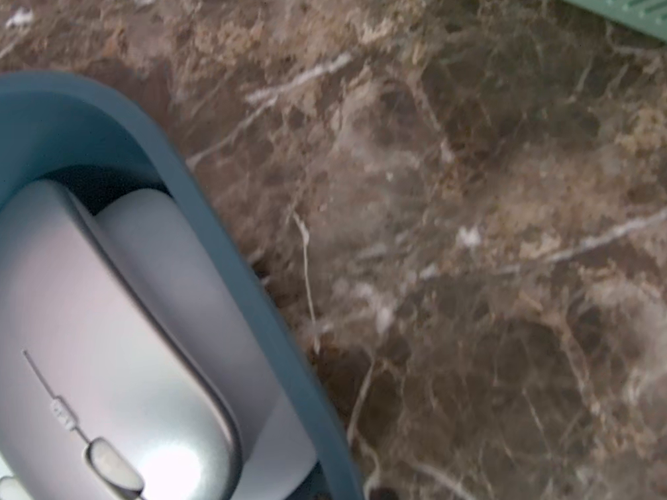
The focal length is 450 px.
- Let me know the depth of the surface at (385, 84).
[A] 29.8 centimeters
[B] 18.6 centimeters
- B
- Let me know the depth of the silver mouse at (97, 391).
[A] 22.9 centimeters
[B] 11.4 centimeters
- B
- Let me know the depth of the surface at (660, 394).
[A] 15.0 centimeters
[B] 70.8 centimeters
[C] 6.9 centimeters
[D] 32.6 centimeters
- A
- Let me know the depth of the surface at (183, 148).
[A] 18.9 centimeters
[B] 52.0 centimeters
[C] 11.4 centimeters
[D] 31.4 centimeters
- A
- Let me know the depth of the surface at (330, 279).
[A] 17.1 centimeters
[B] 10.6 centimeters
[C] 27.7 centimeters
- A
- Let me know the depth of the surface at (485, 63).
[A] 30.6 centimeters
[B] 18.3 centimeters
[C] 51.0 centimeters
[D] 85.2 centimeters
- B
